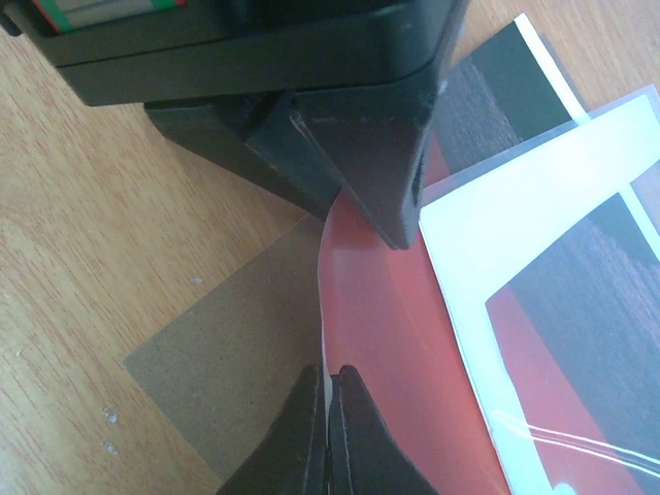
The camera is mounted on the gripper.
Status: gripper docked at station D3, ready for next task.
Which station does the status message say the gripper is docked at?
Station D3.

Could you work out the distance between the brown backing board seen at (227, 360) and the surface at (259, 437)? A rough figure will do.
A straight line from the brown backing board seen at (227, 360) to the surface at (259, 437) would be 27 mm long.

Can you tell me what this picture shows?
Dark gripper jaws are around the edge of a reddish sheet, next to a white-bordered piece and a brown board on a wooden table.

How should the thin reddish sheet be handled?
Gently, by its edge, without creasing it.

I'm wondering how far the surface at (336, 315) is from the spot seen at (516, 238). A rough figure will do.
The surface at (336, 315) lies at a distance from the spot seen at (516, 238) of about 113 mm.

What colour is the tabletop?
The tabletop is a light brown wood colour.

